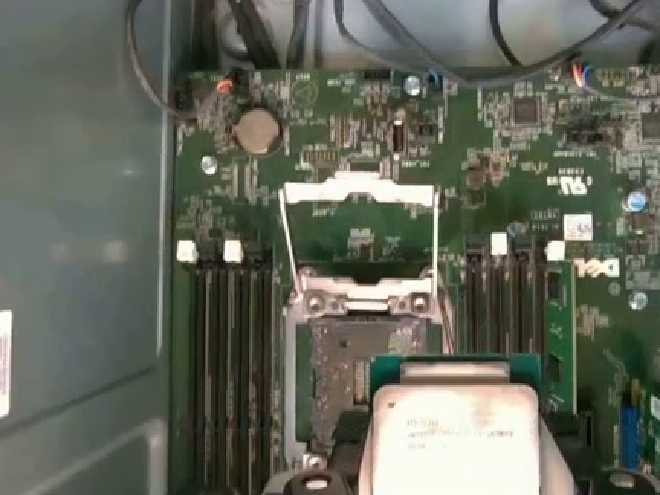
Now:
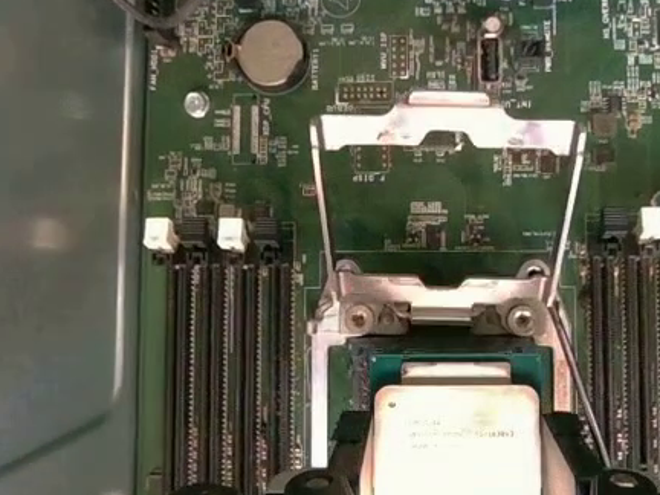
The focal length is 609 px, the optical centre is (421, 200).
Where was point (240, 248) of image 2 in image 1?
[238, 260]
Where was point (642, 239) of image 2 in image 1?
[493, 254]
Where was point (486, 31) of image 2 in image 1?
[397, 118]
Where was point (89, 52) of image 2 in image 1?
[141, 137]
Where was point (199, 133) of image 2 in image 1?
[210, 183]
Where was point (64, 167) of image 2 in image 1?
[129, 211]
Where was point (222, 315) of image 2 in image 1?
[226, 303]
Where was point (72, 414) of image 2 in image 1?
[134, 364]
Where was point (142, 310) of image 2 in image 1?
[174, 301]
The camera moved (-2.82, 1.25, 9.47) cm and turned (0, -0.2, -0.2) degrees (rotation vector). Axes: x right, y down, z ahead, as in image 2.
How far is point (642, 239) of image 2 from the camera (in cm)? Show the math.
Match in image 1: (493, 254)
Lens distortion: small
With the camera's turn undone = (493, 254) rotated by (0, 0.2, 0.2) degrees = (495, 254)
Shift in x = 495 - 642 = -147 px
Pixels from centre = 495 - 421 = 74 px
Depth = (focal length * move right - pixels from centre * move ahead) / shift = (609 * (-2.82) - 74 * 9.47) / (-147) = (-1717.38 - 700.78) / (-147) = -2418.16 / (-147) = 16.5 cm
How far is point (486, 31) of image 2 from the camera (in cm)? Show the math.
Match in image 1: (397, 118)
Lens distortion: small
With the camera's turn undone = (397, 118) rotated by (0, 0.2, 0.2) degrees = (399, 118)
Shift in x = 399 - 486 = -87 px
Pixels from centre = 399 - 421 = -22 px
Depth = (focal length * move right - pixels from centre * move ahead) / shift = (609 * (-2.82) - (-22) * 9.47) / (-87) = (-1717.38 - (-208.34)) / (-87) = -1509.04 / (-87) = 17.3 cm
